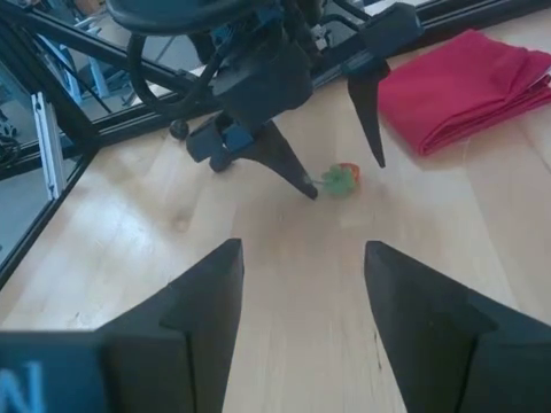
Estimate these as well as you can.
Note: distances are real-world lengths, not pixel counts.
- Determine the distance from the point at (350,133) to the point at (495,84).
- Approximately 12.3 cm.
- Looking at this photo, is the point at (425,231) farther from the camera than the point at (230,37)? Write 1 for yes and 0 for no.
- 1
- What's the length of the vector from the point at (425,231) to the point at (230,37)?
- Approximately 17.6 cm.
- Work out how far the point at (344,243) is from the camera's viewpoint.
- About 27.2 cm from the camera.
- camera to the point at (521,369) distance pls
- I'd say 4.9 cm.
- What's the z-distance of the point at (412,360) from the camera?
- Approximately 7.9 cm.
- depth of the point at (495,84)
- That's 28.9 cm.
